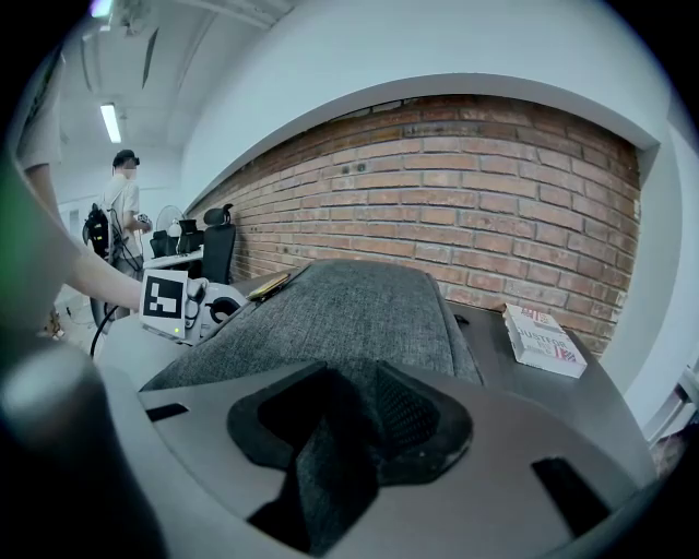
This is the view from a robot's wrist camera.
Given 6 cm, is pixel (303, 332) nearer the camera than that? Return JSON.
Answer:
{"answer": false}
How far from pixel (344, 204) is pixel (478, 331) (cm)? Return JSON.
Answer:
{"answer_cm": 61.6}
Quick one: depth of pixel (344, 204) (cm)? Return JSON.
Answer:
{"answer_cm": 61.9}
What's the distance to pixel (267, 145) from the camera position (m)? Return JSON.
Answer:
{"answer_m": 0.671}
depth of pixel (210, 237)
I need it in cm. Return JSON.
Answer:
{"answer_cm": 107.5}
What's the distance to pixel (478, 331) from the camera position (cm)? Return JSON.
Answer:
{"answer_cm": 33.6}
